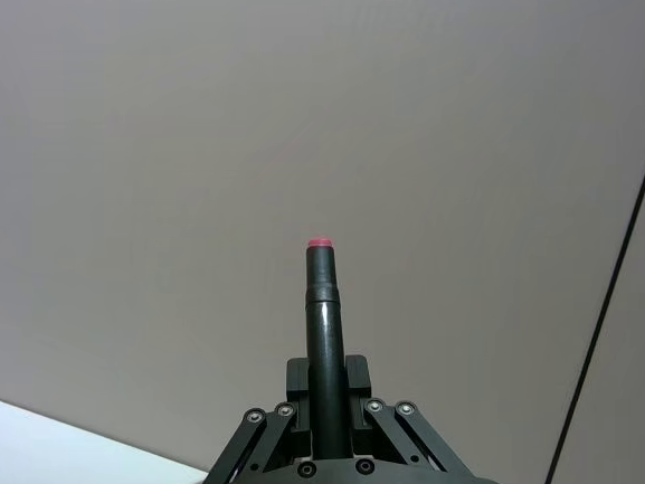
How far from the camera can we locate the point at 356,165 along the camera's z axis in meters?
0.337

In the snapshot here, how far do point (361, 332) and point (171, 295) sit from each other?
166 millimetres

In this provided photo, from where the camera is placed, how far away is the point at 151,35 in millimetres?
353

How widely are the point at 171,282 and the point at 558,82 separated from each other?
1.101 ft

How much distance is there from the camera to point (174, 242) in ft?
1.219

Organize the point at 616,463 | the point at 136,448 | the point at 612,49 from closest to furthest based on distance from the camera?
1. the point at 612,49
2. the point at 616,463
3. the point at 136,448

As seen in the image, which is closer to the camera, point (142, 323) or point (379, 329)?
point (379, 329)

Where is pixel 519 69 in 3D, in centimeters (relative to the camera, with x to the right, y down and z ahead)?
(13.8, -12.1, 30.9)

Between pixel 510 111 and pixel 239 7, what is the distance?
0.218 m

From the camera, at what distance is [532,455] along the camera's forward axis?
0.339 metres

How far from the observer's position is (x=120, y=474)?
36.2 centimetres

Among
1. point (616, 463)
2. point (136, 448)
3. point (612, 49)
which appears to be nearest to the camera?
point (612, 49)

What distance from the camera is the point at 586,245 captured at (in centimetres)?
31.4

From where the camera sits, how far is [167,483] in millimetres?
365

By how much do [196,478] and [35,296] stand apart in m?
0.223

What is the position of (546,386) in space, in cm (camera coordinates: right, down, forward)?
(16.8, 10.8, 33.1)

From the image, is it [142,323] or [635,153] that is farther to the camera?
[142,323]

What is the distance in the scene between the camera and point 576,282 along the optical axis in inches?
12.53

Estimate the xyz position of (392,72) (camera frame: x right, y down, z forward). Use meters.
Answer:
(0.052, -0.125, 0.324)

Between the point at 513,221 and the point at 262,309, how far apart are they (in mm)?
206

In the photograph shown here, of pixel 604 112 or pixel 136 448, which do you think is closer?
pixel 604 112

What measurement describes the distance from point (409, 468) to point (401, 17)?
0.309 meters

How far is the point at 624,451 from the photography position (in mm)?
325
